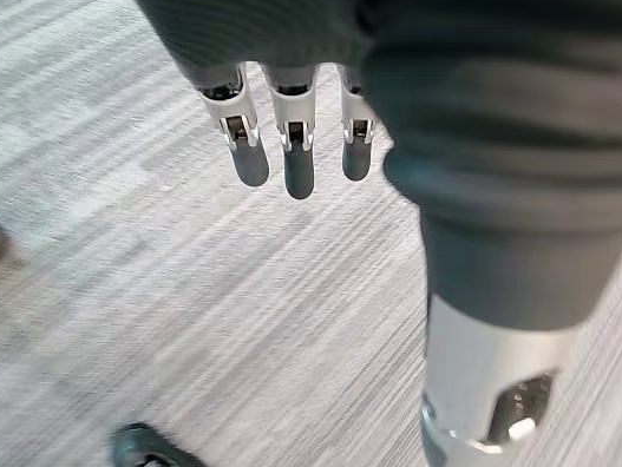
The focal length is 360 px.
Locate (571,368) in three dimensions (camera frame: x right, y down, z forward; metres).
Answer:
(0.607, 0.315, 0.816)

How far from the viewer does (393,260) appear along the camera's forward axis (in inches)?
25.32

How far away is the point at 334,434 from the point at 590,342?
27.82 inches

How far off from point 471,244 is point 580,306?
0.03m

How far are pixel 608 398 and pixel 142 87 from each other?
121.8 cm

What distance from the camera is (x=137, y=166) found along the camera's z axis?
0.50m

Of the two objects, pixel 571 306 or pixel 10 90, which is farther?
pixel 10 90

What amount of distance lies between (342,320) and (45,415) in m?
0.42

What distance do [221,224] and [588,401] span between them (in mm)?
946

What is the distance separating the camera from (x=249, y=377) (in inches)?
20.73

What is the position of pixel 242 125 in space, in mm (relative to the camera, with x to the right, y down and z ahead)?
(-28, -44, 147)

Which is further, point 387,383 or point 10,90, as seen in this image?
point 387,383

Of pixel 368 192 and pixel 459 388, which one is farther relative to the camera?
pixel 368 192

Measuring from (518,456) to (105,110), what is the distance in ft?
3.21

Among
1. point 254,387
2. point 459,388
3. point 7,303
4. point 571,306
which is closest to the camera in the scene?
point 571,306

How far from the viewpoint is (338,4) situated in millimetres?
52

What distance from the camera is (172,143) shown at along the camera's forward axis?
520 mm

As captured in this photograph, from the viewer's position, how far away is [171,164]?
51.6cm

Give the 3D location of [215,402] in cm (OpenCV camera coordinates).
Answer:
(-13.6, 24.2, 50.5)

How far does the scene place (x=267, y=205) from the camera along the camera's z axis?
22.00 inches

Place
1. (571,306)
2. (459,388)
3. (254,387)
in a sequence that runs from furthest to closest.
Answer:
1. (254,387)
2. (459,388)
3. (571,306)

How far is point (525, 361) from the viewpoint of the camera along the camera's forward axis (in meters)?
0.08

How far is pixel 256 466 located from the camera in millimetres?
520
